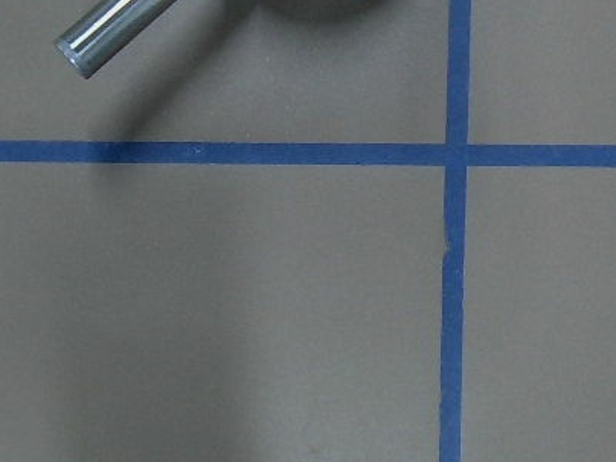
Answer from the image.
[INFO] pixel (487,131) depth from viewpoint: 32.6 centimetres
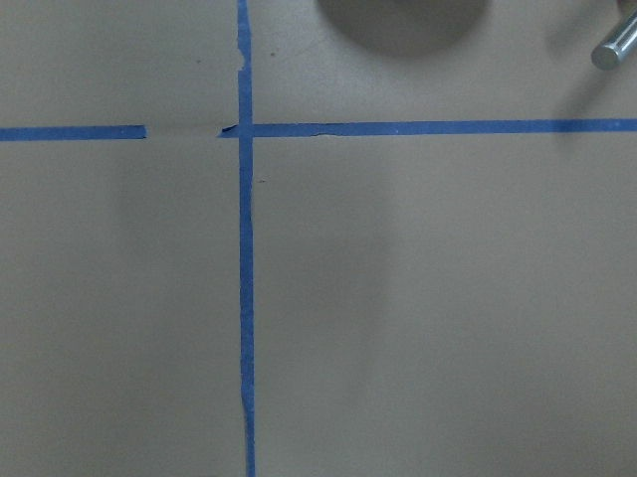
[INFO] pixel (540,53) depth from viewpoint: 35.0 centimetres
